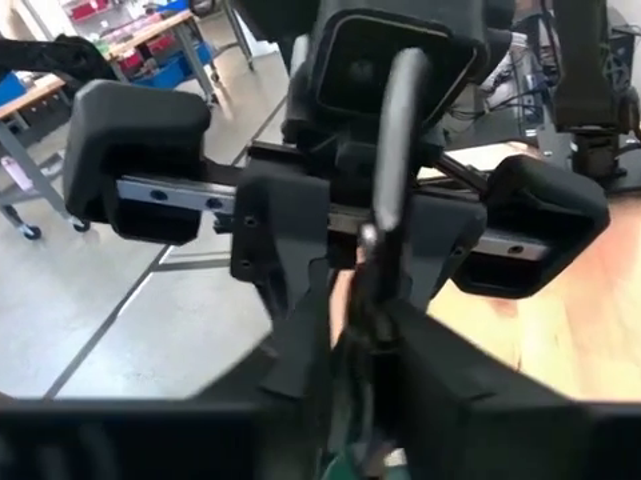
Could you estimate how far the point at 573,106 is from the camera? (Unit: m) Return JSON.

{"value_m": 0.53}

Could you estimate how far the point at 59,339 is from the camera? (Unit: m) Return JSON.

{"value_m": 2.24}

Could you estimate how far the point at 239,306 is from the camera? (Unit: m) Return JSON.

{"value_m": 2.00}

